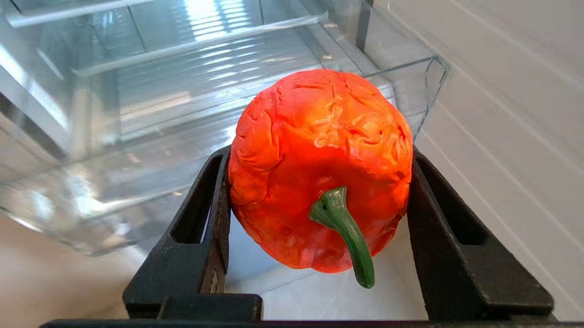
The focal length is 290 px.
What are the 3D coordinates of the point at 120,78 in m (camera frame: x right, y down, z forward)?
(-0.298, -0.151, 0.505)

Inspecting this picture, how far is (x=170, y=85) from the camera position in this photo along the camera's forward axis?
53.4 cm

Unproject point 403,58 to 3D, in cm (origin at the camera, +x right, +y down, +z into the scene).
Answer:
(16.0, -15.9, 43.5)

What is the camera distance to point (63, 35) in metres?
0.436

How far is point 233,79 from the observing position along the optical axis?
1.844 ft

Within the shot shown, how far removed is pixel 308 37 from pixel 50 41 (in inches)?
16.68

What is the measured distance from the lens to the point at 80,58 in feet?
1.531

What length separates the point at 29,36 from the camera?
0.404m

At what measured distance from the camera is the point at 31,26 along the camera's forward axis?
402 mm

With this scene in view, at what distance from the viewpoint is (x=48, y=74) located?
43.6 cm

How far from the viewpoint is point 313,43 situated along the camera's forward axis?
0.597m
